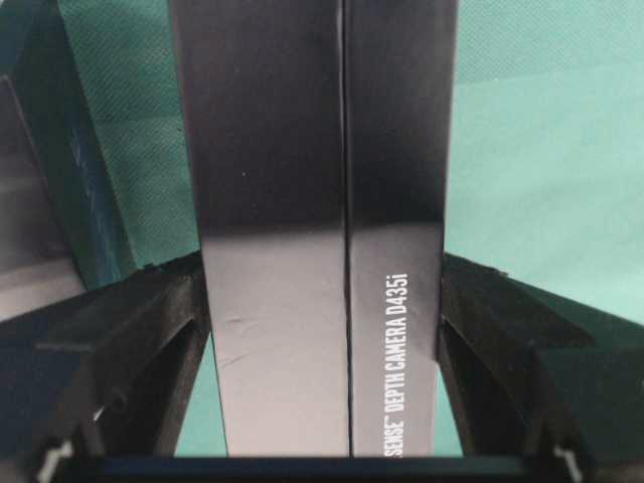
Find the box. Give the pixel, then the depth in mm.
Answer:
(323, 231), 133 mm

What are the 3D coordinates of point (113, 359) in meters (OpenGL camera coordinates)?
(-0.034, -0.021, -0.110)

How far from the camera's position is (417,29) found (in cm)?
11.8

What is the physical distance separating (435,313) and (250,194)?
0.049 m

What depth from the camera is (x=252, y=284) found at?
0.137 metres

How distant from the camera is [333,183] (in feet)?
0.423

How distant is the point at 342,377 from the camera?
5.82 inches

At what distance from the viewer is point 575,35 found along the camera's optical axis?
8.97 inches

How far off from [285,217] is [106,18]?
9.4 cm

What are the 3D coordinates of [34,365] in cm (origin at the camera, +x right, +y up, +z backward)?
(-4.0, -1.9, -9.2)

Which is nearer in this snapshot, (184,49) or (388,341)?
(184,49)

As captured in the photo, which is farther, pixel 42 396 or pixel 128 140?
pixel 128 140

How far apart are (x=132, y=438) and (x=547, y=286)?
0.725ft

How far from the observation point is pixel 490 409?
0.417 ft

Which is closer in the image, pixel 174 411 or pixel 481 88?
pixel 174 411

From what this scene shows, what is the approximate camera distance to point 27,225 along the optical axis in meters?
0.121

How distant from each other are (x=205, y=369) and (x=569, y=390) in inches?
7.96

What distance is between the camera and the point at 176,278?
0.448 ft
